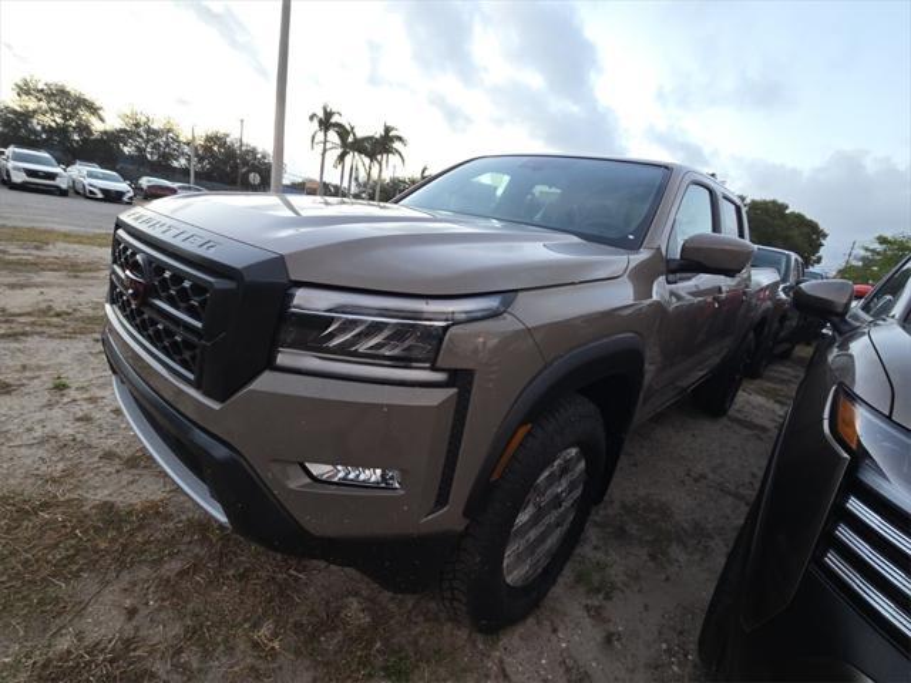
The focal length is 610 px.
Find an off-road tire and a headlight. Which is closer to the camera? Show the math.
Off-road tire: pixel (503, 508), depth ≈ 178.1 cm
Headlight: pixel (376, 325), depth ≈ 151.1 cm
Compare the depths: 151.1 < 178.1
Closer to the camera: headlight
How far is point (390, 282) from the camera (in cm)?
151.8
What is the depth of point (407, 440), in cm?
149.5
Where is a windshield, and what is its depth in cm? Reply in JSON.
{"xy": [551, 194], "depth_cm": 293.6}
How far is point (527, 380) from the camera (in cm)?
169.8
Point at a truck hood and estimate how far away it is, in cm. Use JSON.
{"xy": [395, 244], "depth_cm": 167.4}
